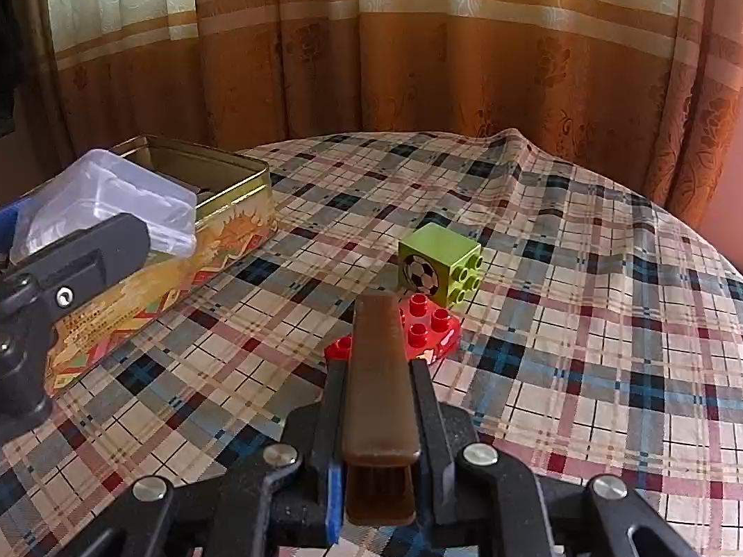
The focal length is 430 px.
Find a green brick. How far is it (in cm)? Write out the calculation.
Position in the image: (451, 255)
Edges: (399, 247), (479, 281)
Apparent size = sqrt((479 - 399)^2 + (281 - 247)^2) = 87 px
Actual size ≈ 5.1 cm
Distance = focal length * actual size / apparent size = 430 * 5.1 / 87 = 25.2 cm
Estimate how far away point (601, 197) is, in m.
0.334
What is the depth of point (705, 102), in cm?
42.5
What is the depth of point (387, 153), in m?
0.419
